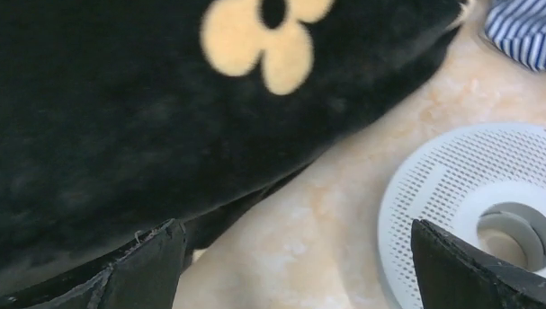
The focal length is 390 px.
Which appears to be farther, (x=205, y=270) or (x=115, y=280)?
(x=205, y=270)

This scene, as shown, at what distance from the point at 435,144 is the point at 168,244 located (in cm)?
25.7

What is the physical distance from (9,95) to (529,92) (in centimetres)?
44.6

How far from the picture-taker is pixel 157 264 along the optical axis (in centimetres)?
12.0

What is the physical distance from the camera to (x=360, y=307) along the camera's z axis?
0.33 meters

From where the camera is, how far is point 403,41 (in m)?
0.33

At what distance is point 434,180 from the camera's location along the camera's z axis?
30.2 cm

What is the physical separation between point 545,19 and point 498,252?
0.863ft

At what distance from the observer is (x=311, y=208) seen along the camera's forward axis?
0.39m

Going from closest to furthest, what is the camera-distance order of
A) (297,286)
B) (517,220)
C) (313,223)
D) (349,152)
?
1. (517,220)
2. (297,286)
3. (313,223)
4. (349,152)

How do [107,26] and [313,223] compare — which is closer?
[107,26]

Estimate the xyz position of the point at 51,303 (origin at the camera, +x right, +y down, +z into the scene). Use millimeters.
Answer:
(-41, 27, 72)

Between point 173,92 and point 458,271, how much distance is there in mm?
188

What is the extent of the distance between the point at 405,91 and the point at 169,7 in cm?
24.0

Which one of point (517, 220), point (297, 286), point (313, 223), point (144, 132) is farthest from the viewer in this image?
point (313, 223)

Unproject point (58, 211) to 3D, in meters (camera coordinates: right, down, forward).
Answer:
(-0.118, 0.032, 0.219)

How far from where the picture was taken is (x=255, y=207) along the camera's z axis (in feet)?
1.31

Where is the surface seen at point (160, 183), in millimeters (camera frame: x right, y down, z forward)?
(-69, 18, 244)

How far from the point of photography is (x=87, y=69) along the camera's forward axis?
217mm

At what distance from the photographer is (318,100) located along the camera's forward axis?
1.006ft

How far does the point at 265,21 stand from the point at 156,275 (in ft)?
0.60

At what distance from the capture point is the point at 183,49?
235mm

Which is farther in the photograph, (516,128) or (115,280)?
(516,128)
